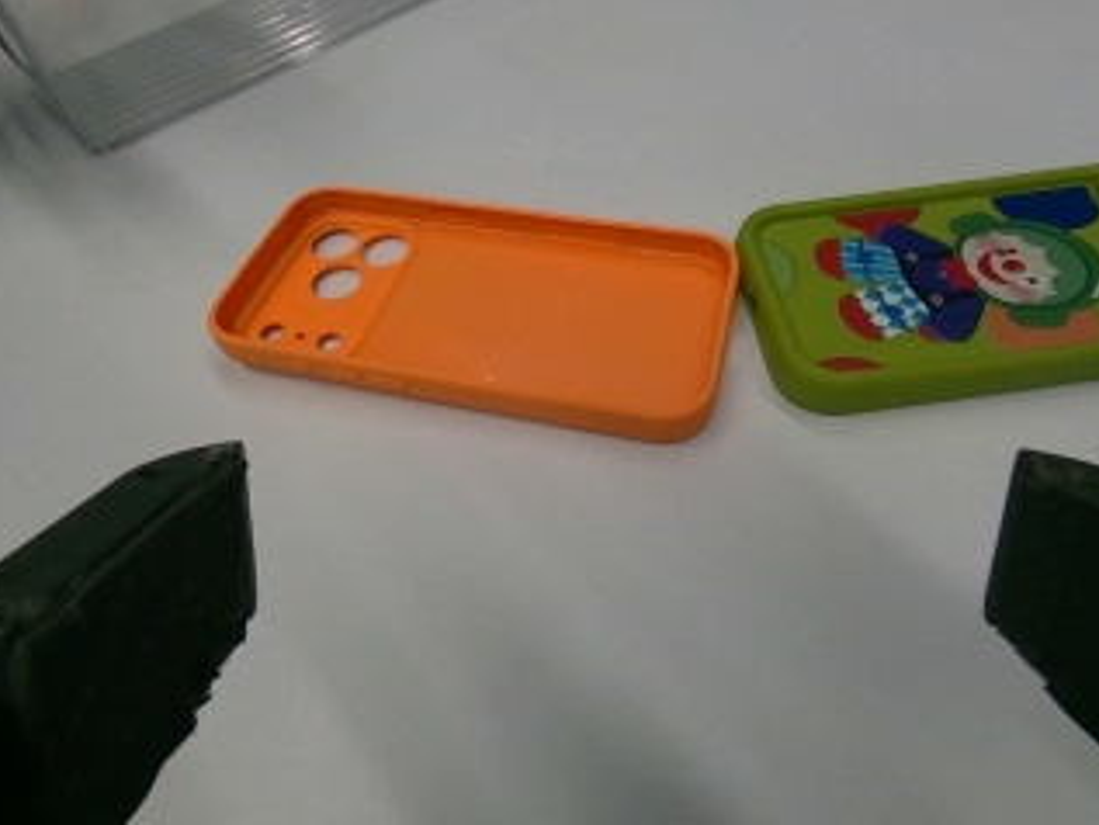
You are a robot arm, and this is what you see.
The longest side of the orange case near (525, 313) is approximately 15.7 centimetres.
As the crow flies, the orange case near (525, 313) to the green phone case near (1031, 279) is 14.3 centimetres.
